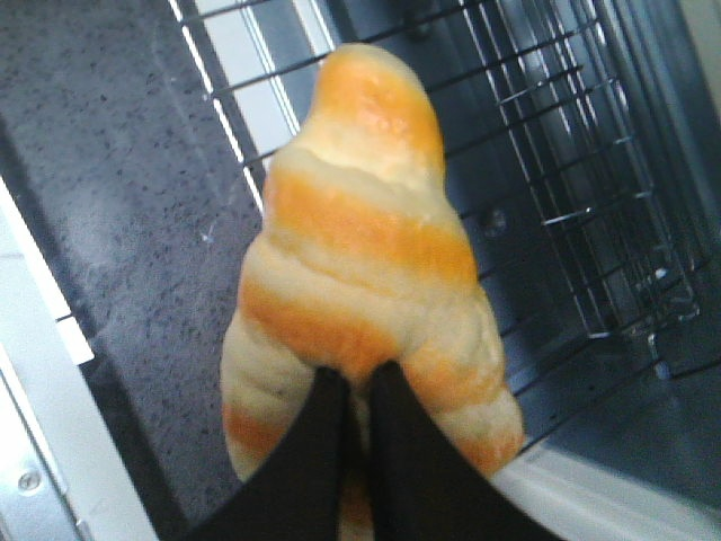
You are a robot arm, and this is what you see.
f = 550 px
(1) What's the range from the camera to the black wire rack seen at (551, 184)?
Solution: 27.7 centimeters, roughly.
